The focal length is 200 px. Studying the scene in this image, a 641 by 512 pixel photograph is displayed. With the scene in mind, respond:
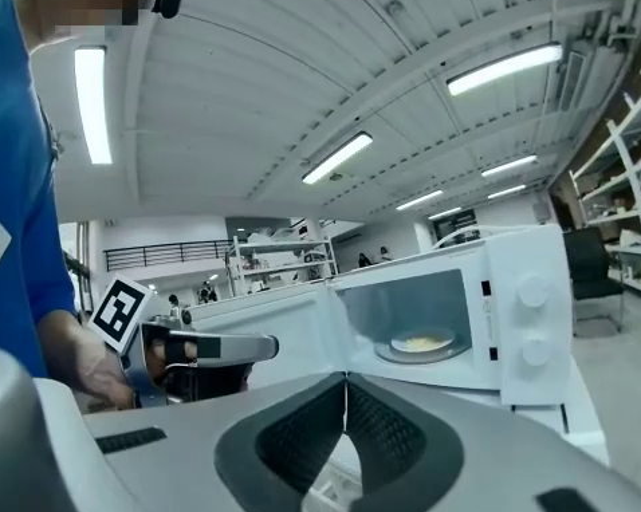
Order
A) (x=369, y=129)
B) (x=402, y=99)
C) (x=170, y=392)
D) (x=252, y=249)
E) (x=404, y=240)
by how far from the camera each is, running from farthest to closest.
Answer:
(x=404, y=240), (x=252, y=249), (x=369, y=129), (x=402, y=99), (x=170, y=392)

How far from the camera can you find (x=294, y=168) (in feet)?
9.326

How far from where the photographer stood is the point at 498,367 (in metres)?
0.208

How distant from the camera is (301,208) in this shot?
432.7cm

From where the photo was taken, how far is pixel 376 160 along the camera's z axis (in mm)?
3209

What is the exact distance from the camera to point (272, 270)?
328.4cm

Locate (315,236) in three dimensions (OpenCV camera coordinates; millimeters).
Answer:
(-104, -421, 4373)

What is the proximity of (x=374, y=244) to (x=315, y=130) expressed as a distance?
281.1 cm

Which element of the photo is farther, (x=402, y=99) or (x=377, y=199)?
(x=377, y=199)

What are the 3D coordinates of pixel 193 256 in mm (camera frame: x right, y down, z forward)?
(-2441, -23, 3634)

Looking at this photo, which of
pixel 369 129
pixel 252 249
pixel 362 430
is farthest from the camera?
pixel 252 249

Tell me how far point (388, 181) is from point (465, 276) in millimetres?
4021

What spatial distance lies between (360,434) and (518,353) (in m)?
0.253

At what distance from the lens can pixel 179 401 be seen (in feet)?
0.471

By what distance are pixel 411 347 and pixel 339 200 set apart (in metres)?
4.341

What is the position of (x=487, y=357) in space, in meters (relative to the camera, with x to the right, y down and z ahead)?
(0.251, 0.150, 0.224)

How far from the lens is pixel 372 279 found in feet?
1.248

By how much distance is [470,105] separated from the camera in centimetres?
190.5

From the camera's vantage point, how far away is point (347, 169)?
3.388 meters

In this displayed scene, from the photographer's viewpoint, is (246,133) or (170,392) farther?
(246,133)

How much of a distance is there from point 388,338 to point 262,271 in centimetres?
284.7

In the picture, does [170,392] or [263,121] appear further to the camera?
[263,121]

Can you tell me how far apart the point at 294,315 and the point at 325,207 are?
14.196 feet
